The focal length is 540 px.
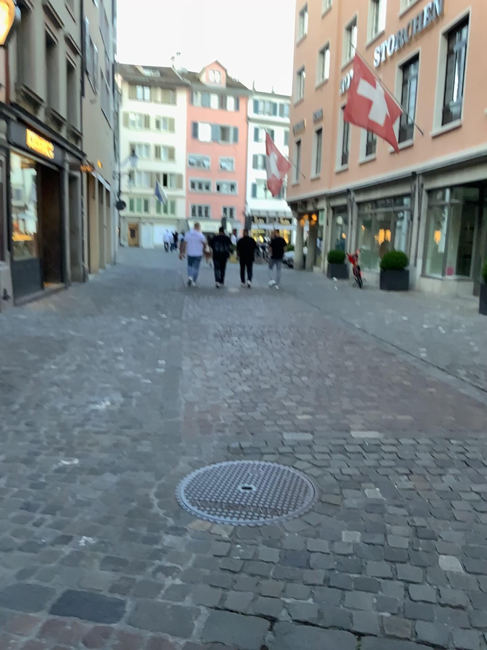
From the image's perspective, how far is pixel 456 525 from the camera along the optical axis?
2439 millimetres

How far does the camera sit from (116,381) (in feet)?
14.6

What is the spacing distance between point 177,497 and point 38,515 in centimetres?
64

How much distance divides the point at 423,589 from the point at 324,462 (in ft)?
3.91

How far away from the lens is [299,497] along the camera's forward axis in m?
2.64

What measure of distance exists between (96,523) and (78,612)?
0.61 metres

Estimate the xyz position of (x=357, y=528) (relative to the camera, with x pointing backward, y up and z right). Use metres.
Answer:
(-2.39, -0.93, 0.51)

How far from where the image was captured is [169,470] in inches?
119

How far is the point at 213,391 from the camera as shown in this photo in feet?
14.2

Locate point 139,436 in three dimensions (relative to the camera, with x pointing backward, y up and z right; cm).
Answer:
(-353, -77, -67)

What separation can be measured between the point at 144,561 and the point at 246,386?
93.6 inches

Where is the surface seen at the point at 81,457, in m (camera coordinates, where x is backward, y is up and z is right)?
(-3.14, -0.81, -0.94)

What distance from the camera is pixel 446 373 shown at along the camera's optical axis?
4676 millimetres

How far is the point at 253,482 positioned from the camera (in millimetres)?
2812

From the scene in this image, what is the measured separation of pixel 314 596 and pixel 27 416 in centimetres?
246

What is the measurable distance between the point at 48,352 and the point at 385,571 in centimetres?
364

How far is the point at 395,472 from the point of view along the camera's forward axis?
117 inches

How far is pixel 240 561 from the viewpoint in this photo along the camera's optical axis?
214 centimetres
